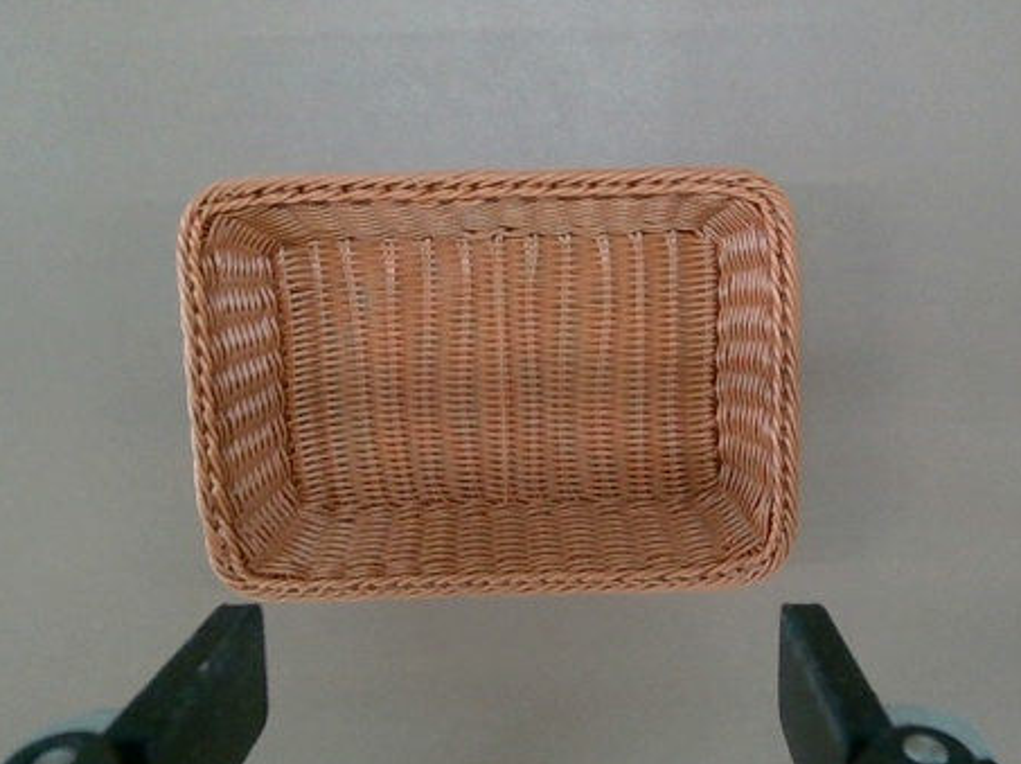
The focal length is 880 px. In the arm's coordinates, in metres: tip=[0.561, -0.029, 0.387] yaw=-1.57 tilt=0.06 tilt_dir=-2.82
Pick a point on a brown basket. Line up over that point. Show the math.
Brown basket: pixel (469, 384)
Where the gripper would land: (551, 304)
Gap right in the picture ~ -0.052 m
Gap up in the picture ~ -0.049 m
Picture right, in the arm's axes = (cos(yaw), sin(yaw)) = (cos(-1.57), sin(-1.57)) = (0.001, -1.000)
Picture up, in the arm's axes = (-sin(yaw), cos(yaw)) = (1.000, 0.001)
Move = gap right * picture right + gap up * picture up = -0.052 * (0.001, -1.000) + (-0.049) * (1.000, 0.001) = (-0.049, 0.052) m
New position = tip + move = (0.561, -0.029) + (-0.049, 0.052) = (0.512, 0.023) m
Distance to move = sqrt((-0.049)**2 + 0.052**2) = 0.071 m
Lined up to begin with (within 0.02 m)? 0.071 >= 0.02, so no
